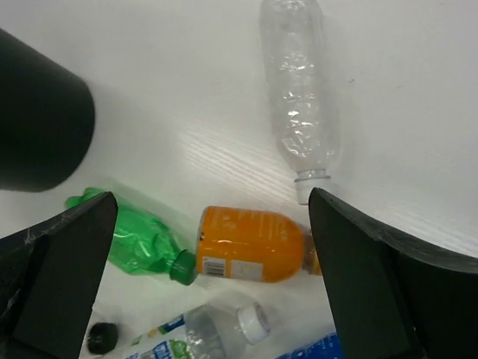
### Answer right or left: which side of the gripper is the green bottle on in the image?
Left

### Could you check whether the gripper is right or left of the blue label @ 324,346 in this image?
Left

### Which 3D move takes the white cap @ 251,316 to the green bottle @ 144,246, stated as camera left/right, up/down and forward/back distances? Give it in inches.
4.0 in left / 1.8 in up / 1.8 in forward

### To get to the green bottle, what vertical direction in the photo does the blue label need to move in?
Up

